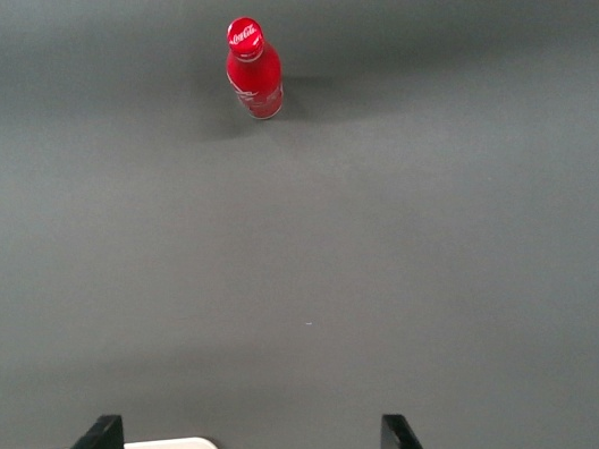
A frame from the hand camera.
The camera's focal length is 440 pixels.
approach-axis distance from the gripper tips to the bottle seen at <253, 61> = 23.6cm.
